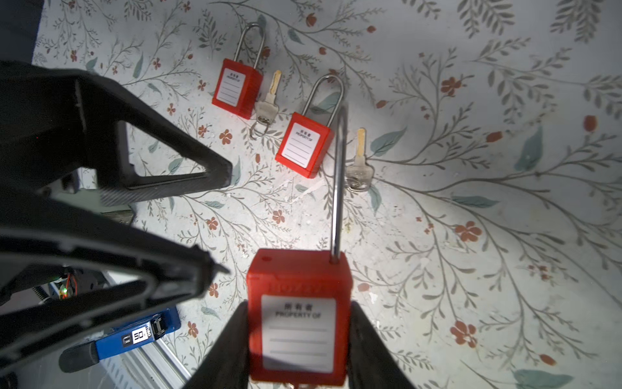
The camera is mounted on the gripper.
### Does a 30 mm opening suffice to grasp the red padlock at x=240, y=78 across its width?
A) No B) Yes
A

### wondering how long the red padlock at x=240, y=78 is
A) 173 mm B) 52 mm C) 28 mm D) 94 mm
D

